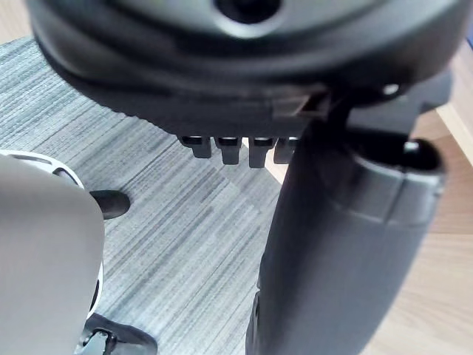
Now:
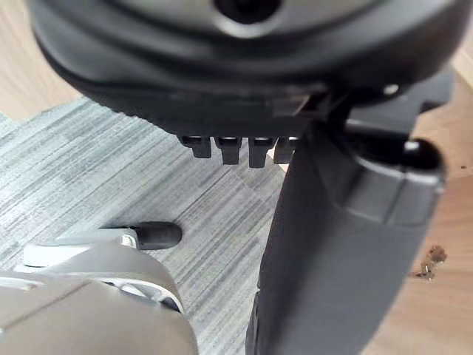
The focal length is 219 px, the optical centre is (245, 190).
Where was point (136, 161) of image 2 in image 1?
[73, 122]
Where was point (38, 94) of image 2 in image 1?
out of view
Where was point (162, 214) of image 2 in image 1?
[106, 182]
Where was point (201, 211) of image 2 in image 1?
[151, 178]
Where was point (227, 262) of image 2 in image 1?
[180, 231]
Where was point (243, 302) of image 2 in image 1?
[197, 268]
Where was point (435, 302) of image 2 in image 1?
hidden
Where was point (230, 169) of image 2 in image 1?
hidden
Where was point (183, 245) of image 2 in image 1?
[133, 214]
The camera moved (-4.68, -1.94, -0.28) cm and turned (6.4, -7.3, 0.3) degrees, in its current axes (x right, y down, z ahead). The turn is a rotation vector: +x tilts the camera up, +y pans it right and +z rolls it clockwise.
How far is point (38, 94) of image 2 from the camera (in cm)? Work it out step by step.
In image 1: out of view, so can't triangulate
Depth by eye ≈ 44.8 cm
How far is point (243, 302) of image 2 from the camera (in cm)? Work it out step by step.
In image 1: (197, 268)
Lens distortion: small
Without the rotation = (197, 268) rotated by (-6.4, 7.3, -0.3) degrees = (225, 295)
Parallax in x = 225 - 243 = -18 px
Pixels from centre = 225 - 245 = -20 px
Depth = (focal length * move right - pixels from centre * move ahead) / parallax = (219 * (-4.68) - (-20) * (-0.28)) / (-18) = (-1024.92 - 5.6) / (-18) = -1030.52 / (-18) = 57.3 cm
